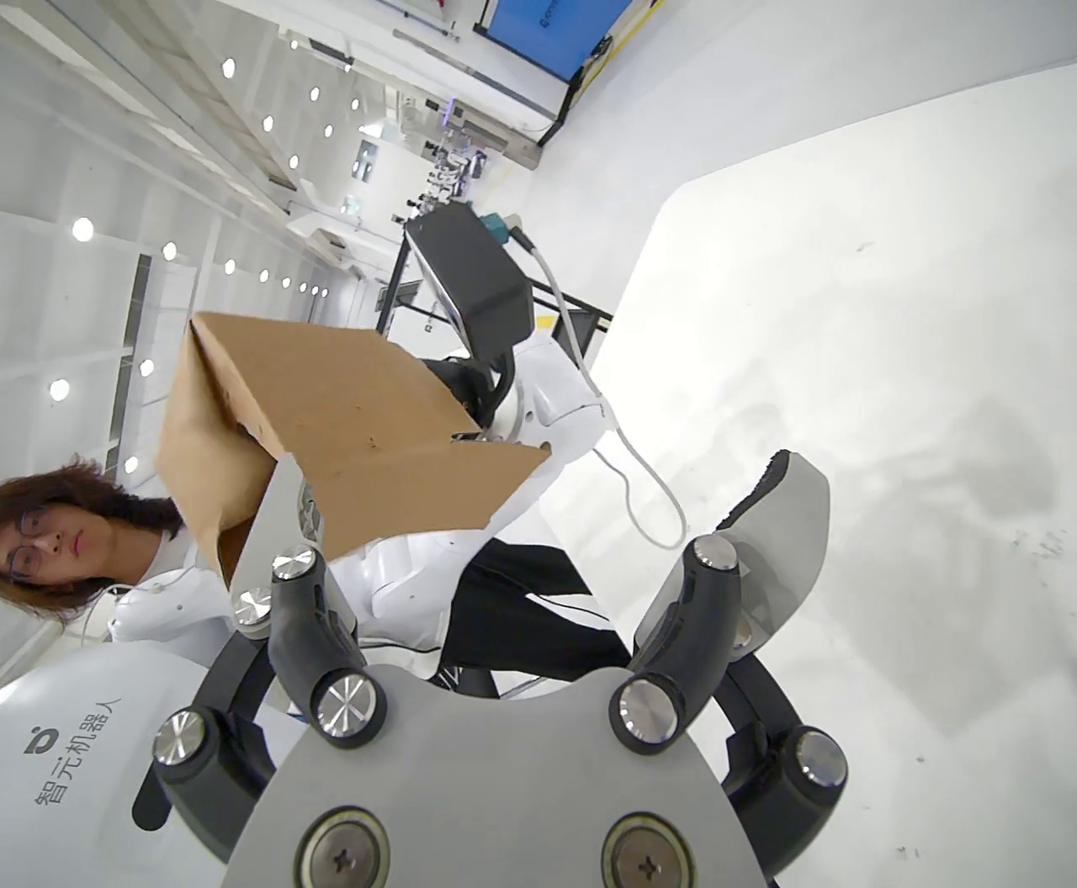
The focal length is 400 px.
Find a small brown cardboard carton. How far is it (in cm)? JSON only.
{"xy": [368, 424], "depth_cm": 16.8}
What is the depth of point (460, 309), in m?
0.156
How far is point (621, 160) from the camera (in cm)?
257.0
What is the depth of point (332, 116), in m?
4.912
